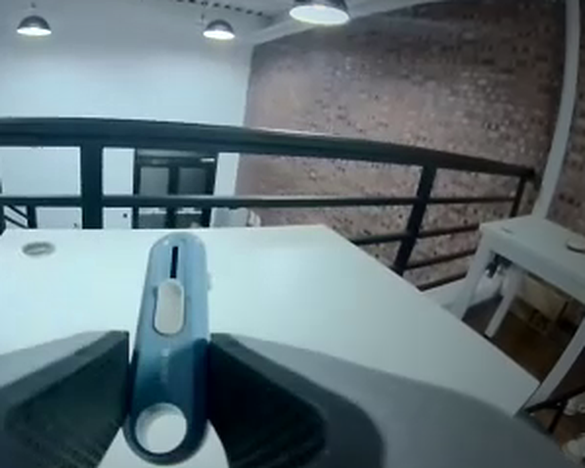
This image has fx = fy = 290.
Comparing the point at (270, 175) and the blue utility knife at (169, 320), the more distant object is the point at (270, 175).
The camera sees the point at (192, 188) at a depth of 524 cm.
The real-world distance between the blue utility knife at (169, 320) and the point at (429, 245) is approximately 348 cm.
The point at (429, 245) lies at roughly 326 cm from the camera.
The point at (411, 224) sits 147 cm from the camera.
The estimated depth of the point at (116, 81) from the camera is 395 cm.
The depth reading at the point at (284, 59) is 488 cm.
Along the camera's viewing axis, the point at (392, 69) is 327 cm out.
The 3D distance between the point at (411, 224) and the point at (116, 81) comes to 492 cm.
